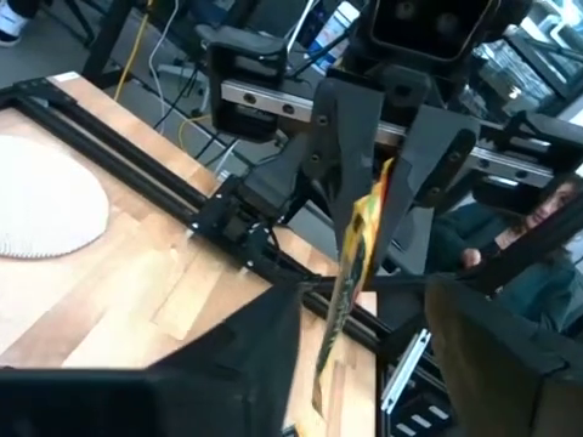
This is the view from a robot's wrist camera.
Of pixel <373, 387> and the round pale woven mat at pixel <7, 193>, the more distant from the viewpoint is pixel <373, 387>.
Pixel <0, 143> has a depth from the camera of 53.9 centimeters.
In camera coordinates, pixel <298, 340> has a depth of 9.8 centimeters.
